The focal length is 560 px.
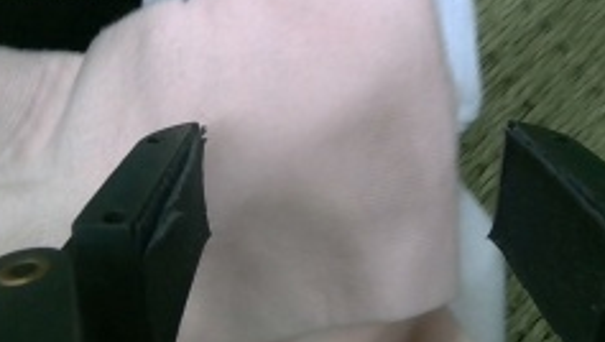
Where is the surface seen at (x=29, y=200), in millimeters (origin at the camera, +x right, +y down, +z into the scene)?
(-59, 6, 121)

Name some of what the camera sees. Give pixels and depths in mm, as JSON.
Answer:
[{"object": "pink sock", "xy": [269, 167], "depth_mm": 120}]

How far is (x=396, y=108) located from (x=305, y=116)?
0.020 metres

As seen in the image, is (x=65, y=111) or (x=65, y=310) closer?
(x=65, y=310)

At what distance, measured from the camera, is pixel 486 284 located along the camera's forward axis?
161mm

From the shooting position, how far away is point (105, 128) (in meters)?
0.124

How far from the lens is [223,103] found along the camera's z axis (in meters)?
0.121

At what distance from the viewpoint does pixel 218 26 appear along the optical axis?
12.2 centimetres

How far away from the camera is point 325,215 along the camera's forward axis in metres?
0.120

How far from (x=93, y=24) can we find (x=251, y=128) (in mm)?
68

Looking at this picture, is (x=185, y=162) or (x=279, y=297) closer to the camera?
(x=185, y=162)

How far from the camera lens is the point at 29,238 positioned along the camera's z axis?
0.116 m

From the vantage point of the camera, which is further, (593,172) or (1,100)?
(1,100)

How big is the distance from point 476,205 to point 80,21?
0.126 metres

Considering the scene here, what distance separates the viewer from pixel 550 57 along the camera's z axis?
186 millimetres

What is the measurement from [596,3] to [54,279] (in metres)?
0.196

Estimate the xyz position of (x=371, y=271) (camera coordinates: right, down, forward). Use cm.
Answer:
(1.5, 2.1, 12.0)

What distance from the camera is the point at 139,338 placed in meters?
0.071
